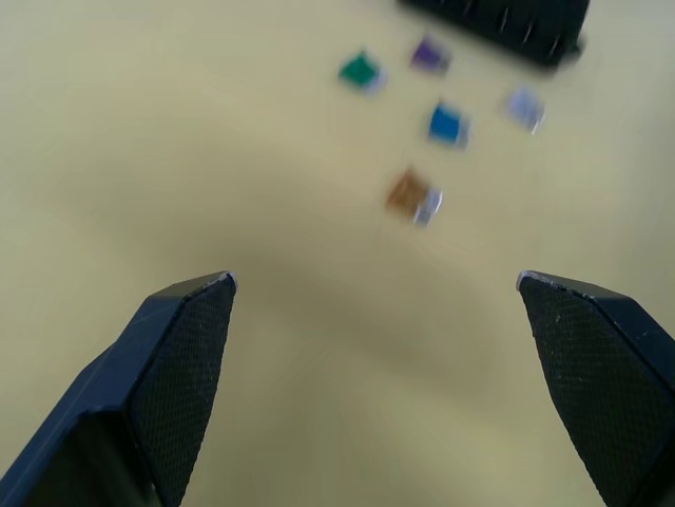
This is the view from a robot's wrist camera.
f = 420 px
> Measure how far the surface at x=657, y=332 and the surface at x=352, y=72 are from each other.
180 mm
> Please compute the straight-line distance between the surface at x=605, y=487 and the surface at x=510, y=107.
189 mm
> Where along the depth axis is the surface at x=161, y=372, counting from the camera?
63 mm
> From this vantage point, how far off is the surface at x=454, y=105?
207 mm
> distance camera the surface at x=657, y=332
67 mm
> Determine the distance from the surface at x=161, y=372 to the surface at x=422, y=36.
226 mm
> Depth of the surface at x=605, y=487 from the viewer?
69 mm
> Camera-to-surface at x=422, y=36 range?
228 mm
